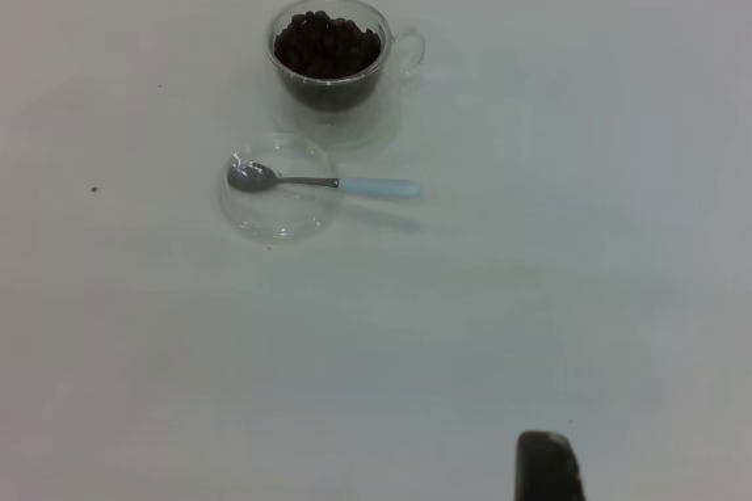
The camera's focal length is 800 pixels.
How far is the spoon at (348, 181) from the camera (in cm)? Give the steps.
Actual size ≈ 13.6 cm
Edge pixels: (227, 176), (417, 184)
Size in pixels = √((417 − 227)² + (184 − 176)²) = 190 px
Distance = focal length × actual size ÷ size in pixels = 800 × 13.6 ÷ 190 = 57.3 cm
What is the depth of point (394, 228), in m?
0.555
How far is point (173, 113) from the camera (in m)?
0.600
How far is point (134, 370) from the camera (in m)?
0.491
